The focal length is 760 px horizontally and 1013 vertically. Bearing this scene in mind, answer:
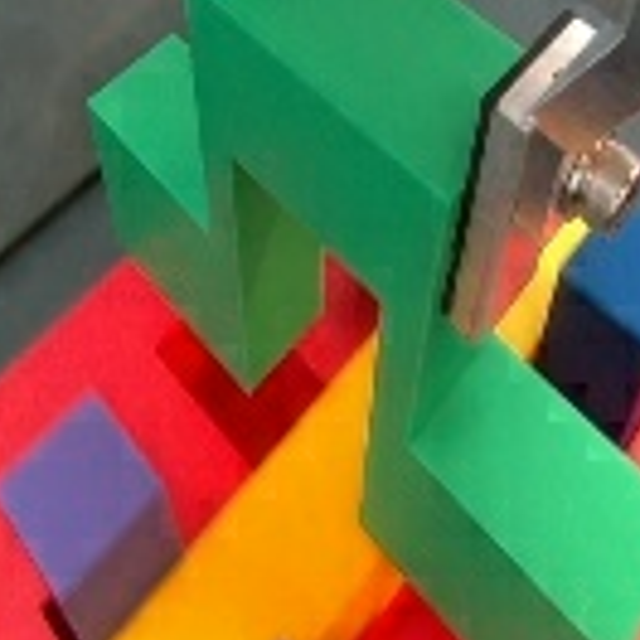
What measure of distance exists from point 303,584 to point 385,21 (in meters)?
0.109

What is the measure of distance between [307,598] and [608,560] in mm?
74

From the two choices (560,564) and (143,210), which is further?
(143,210)

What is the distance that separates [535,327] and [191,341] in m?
0.123

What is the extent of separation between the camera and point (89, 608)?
0.581 ft

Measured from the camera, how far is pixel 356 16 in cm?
14.0

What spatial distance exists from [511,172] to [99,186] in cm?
30.6

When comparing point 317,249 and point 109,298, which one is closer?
point 317,249

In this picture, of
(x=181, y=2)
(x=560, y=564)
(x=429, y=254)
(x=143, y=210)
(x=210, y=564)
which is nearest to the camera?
(x=429, y=254)

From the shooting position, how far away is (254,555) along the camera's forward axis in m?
0.199

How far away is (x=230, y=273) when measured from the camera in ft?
0.633

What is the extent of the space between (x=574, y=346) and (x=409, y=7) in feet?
0.340

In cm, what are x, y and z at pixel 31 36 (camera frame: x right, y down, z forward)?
(-13.8, -10.2, 35.8)

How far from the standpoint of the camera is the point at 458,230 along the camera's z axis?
0.128 m

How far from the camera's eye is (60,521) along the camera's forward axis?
174mm

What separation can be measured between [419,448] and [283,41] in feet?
0.237

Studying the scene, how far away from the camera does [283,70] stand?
135 mm

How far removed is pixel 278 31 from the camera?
0.138 meters

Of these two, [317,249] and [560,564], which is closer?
[560,564]

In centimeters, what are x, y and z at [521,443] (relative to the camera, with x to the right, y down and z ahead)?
(4.4, 2.0, 16.8)

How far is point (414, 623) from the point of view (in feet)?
0.838

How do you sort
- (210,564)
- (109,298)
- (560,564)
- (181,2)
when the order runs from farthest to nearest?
(181,2) > (109,298) > (210,564) > (560,564)

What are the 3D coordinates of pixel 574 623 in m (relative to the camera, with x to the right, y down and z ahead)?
(0.050, 0.045, 0.150)
